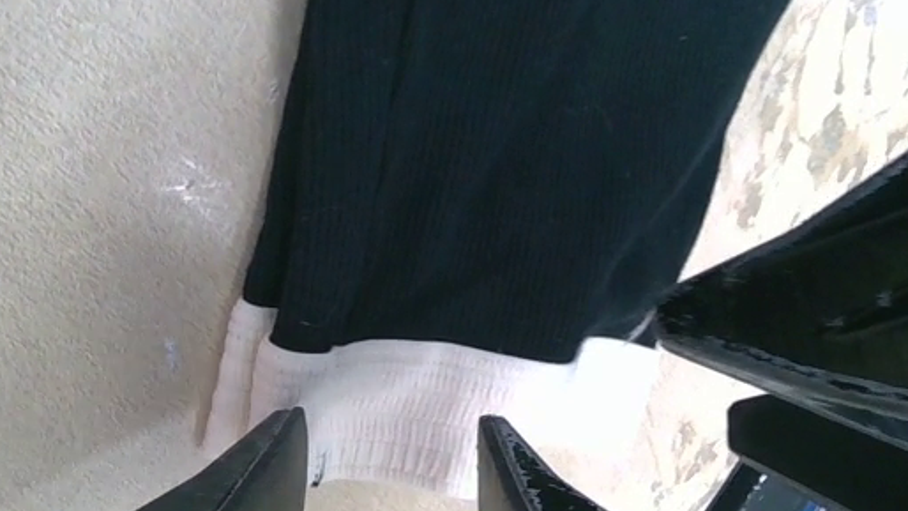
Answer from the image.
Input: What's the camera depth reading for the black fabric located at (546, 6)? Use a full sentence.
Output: The scene depth at the black fabric is 16.2 centimeters.
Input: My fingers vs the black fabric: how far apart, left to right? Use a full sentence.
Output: The TCP must translate sideways to align with the black fabric, by 3.2 centimeters to the right.
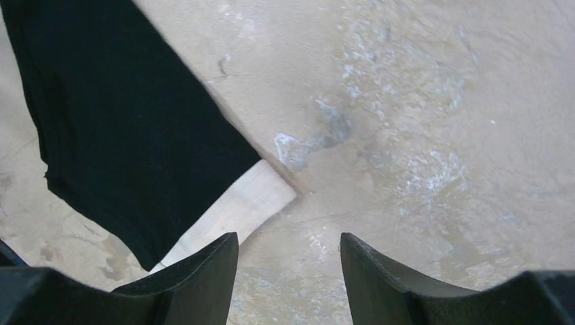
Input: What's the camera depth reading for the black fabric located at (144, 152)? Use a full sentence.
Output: The scene depth at the black fabric located at (144, 152) is 22.3 centimeters.
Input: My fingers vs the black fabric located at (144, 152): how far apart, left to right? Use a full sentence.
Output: The TCP must translate sideways to align with the black fabric located at (144, 152), by 10.9 centimeters to the left.
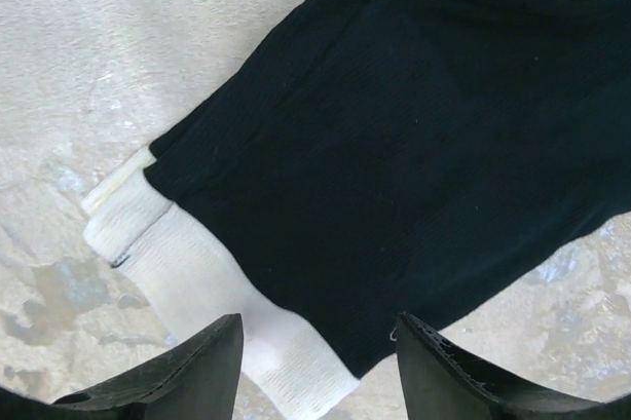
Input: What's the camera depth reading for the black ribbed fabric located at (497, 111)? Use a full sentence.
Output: The scene depth at the black ribbed fabric located at (497, 111) is 16.4 centimeters.
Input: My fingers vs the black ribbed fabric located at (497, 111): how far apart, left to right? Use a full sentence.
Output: The TCP must translate sideways to align with the black ribbed fabric located at (497, 111), by 6.7 centimeters to the right.
